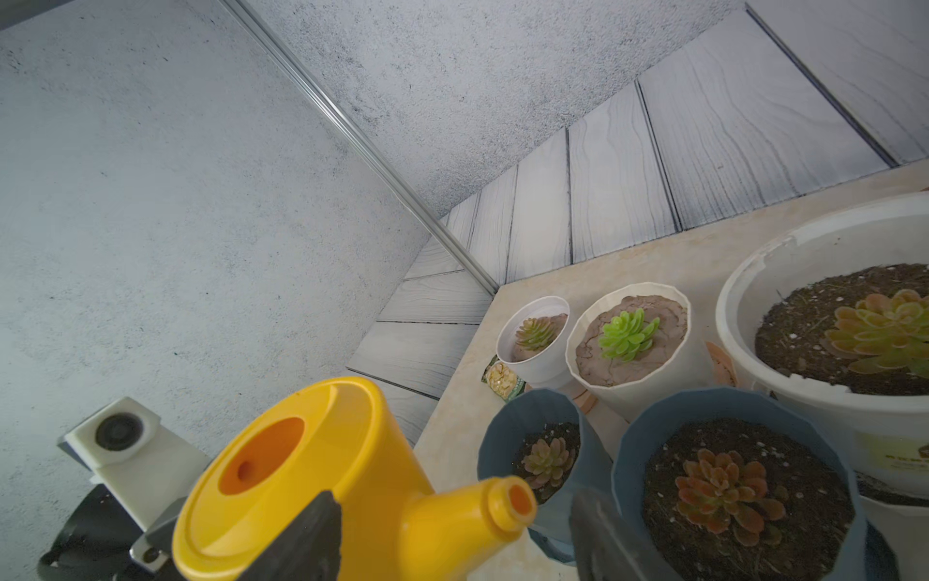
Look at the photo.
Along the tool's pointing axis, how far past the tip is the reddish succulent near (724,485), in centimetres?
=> 9.2 centimetres
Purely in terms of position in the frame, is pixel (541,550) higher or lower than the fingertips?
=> lower
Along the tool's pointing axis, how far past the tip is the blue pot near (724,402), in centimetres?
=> 14.0 centimetres
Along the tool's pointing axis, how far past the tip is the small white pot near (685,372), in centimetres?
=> 18.7 centimetres
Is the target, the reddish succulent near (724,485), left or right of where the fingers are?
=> right
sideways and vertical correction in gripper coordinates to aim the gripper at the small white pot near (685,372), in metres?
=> right 0.210 metres, then down 0.096 metres
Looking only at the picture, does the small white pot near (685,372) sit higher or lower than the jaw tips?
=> higher
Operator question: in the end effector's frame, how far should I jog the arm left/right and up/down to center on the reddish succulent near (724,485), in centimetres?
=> right 18.6 centimetres, then down 11.7 centimetres
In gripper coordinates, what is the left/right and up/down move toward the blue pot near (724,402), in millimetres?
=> right 210 millimetres, then down 89 millimetres
